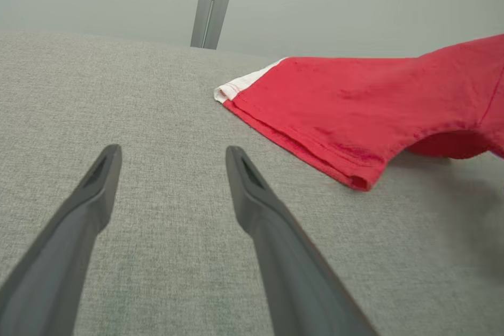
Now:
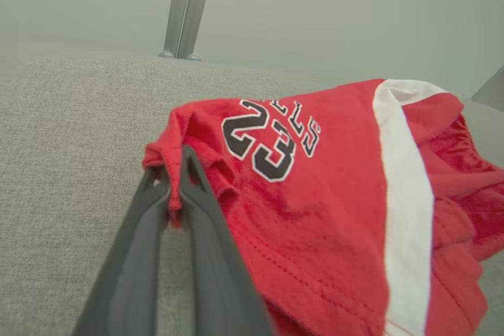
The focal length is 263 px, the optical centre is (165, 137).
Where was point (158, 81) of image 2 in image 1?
[187, 61]
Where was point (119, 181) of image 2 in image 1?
[160, 116]
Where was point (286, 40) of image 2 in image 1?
[302, 40]
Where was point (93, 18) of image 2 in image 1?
[129, 21]
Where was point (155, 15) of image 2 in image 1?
[183, 18]
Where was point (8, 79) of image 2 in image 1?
[77, 55]
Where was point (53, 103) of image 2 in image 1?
[111, 71]
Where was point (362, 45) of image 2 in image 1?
[376, 45]
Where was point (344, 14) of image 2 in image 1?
[357, 16]
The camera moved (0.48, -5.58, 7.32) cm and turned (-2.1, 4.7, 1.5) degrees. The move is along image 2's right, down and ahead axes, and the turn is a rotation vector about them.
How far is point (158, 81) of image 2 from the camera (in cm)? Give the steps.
Match in image 1: (187, 61)
Lens distortion: small
With the camera's turn undone = (187, 61) rotated by (2.1, -4.7, -1.5) degrees = (163, 50)
Parallax in y = 50 − 81 = -31 px
Pixels from centre = 50 − 137 = -87 px
Depth = (focal length × move down − pixels from centre × move ahead) / parallax = (263 × (-5.58) − (-87) × 7.32) / (-31) = (-1467.54 − (-636.84)) / (-31) = -830.7 / (-31) = 26.8 cm
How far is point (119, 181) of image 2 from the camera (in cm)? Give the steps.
Match in image 1: (160, 116)
Lens distortion: small
With the camera's turn undone = (160, 116) rotated by (2.1, -4.7, -1.5) degrees = (138, 107)
Parallax in y = 107 − 181 = -74 px
Pixels from centre = 107 − 137 = -30 px
Depth = (focal length × move down − pixels from centre × move ahead) / parallax = (263 × (-5.58) − (-30) × 7.32) / (-74) = (-1467.54 − (-219.6)) / (-74) = -1247.94 / (-74) = 16.9 cm
